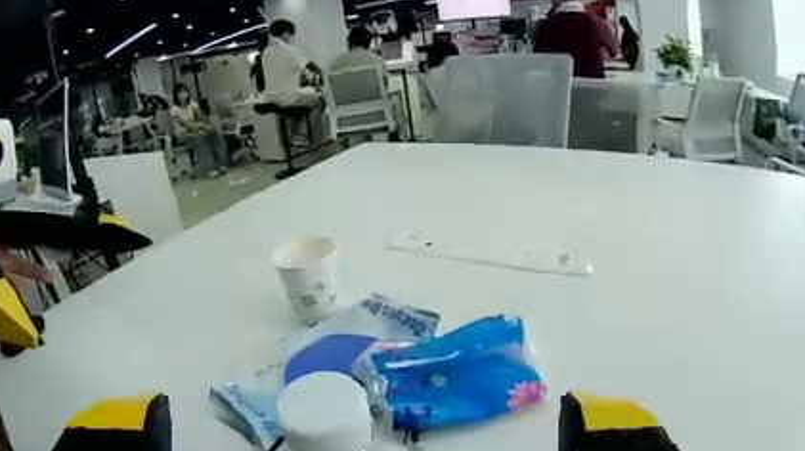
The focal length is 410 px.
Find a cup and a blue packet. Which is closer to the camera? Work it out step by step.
Cup: pixel (306, 260), depth: about 45.1 cm
Blue packet: pixel (467, 375), depth: about 29.8 cm
Depths: 29.8 < 45.1
Closer: blue packet
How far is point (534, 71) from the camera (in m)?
0.98
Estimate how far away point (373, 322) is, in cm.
40.3
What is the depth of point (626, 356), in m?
0.30
